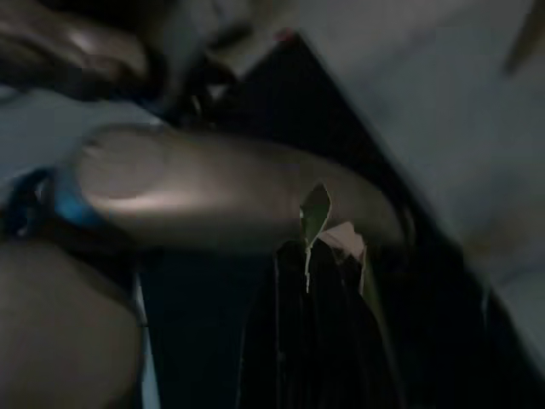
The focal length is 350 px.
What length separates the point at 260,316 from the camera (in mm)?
74

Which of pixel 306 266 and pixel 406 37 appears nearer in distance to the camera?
pixel 306 266

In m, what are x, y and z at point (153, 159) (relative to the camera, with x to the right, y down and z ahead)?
(-0.070, -0.024, 0.203)

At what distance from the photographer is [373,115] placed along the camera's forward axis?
0.80 meters

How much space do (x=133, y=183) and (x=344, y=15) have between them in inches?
35.12

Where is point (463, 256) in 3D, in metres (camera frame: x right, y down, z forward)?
(0.344, 0.101, 0.618)

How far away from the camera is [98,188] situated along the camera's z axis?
0.21 meters

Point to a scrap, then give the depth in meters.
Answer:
(347, 239), 0.119 meters

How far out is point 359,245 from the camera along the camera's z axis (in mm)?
117

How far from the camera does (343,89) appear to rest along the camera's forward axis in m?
0.85

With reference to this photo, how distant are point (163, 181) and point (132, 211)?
2.6 cm

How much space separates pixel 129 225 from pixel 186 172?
47mm

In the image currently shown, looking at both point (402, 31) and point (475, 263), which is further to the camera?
point (402, 31)

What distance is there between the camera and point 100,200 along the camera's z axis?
0.681 feet

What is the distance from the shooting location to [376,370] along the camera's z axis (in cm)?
6.3

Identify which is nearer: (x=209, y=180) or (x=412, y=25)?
(x=209, y=180)

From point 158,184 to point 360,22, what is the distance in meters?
0.86

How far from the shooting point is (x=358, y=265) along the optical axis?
0.10 metres
